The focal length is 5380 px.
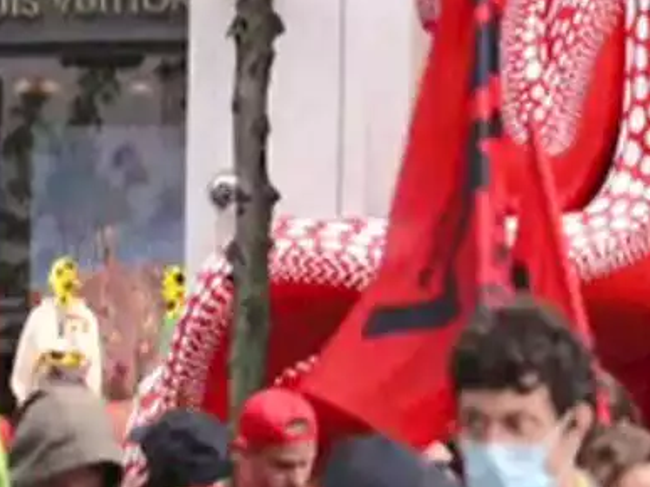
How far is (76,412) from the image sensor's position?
10.4m

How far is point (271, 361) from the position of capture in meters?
17.3

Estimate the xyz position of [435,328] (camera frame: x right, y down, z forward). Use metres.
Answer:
(0.30, 0.23, 14.73)

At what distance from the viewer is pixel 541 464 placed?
27.5 ft

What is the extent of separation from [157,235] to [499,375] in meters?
15.3

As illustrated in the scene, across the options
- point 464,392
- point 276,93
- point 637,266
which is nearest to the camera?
point 464,392

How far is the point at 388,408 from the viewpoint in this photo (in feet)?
47.1

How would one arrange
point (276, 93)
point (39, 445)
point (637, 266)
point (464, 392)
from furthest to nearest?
point (276, 93) → point (637, 266) → point (39, 445) → point (464, 392)

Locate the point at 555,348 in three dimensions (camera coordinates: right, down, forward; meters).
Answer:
(0.36, 0.16, 8.43)

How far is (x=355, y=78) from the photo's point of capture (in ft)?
74.4

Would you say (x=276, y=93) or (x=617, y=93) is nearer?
(x=617, y=93)

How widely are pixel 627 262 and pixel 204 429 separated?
411cm

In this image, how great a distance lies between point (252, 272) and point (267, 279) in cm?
30

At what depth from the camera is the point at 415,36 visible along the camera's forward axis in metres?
22.8

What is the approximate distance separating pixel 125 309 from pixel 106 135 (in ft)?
4.16

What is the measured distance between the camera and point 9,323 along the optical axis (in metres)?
23.8

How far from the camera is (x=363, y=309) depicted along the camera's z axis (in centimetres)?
1501

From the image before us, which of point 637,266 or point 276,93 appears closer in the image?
point 637,266

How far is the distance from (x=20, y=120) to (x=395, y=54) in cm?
236

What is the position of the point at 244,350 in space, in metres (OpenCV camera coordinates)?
(-0.23, 0.31, 15.54)

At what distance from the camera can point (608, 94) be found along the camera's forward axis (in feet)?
56.0

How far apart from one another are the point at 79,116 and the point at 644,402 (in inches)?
282

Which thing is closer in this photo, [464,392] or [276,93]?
[464,392]
